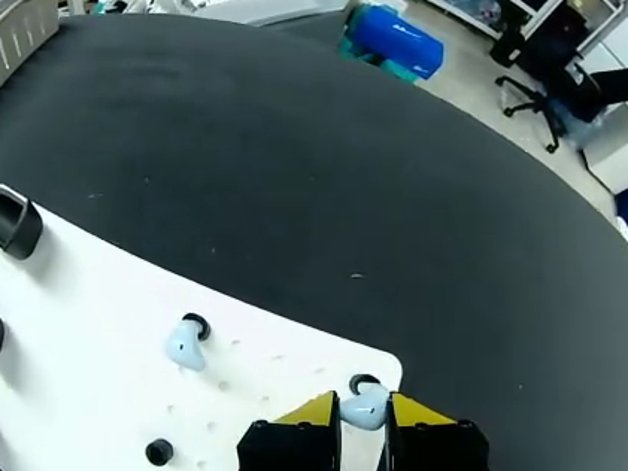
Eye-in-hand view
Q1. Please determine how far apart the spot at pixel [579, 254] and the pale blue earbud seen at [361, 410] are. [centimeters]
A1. 27.2 cm.

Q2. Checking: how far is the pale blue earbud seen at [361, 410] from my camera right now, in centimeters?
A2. 9.1 cm.

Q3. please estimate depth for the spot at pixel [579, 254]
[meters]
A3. 0.220 m.

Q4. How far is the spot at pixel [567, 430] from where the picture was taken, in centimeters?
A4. 14.5 cm.

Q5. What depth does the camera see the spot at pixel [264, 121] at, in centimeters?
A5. 20.0 cm.

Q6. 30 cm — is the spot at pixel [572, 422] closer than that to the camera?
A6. Yes.

